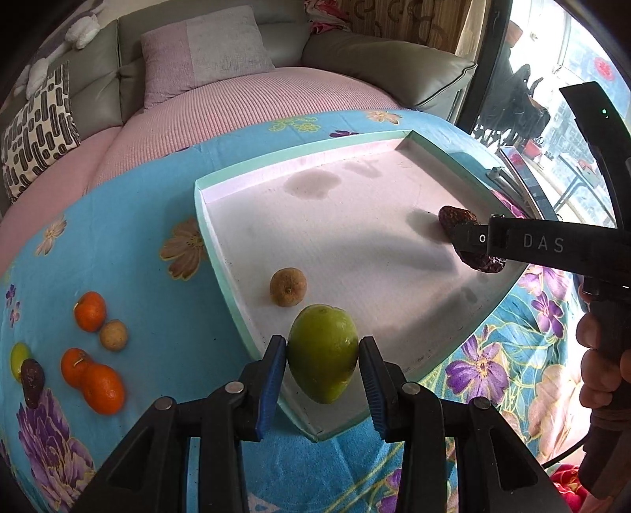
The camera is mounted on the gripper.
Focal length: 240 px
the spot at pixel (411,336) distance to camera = 0.163 m
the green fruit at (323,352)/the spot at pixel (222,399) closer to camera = the spot at pixel (222,399)
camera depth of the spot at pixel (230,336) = 0.156 m
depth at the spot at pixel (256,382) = 0.081 m
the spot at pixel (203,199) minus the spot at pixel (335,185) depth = -0.033 m
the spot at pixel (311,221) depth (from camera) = 0.211 m
